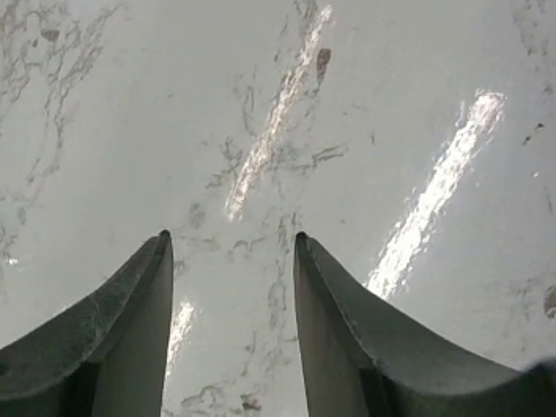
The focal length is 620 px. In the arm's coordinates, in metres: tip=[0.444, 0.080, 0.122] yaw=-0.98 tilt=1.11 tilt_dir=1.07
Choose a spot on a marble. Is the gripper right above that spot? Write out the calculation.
Marble: pixel (426, 30)
Spot straight below the gripper: (431, 236)
Error right in the image ≈ 0.001 m
Error up in the image ≈ 0.077 m
Image right, in the arm's axes = (cos(yaw), sin(yaw)) = (cos(-0.98), sin(-0.98)) = (0.557, -0.830)
Image up, in the arm's axes = (-sin(yaw), cos(yaw)) = (0.830, 0.557)
Move = error right * image right + error up * image up = 0.001 * (0.557, -0.830) + 0.077 * (0.830, 0.557) = (0.064, 0.042) m
New position = tip + move = (0.444, 0.080) + (0.064, 0.042) = (0.508, 0.122) m
Length of the move = sqrt(0.064^2 + 0.042^2) = 0.077 m
Lined up (within 0.02 m)? 0.077 >= 0.02, so no
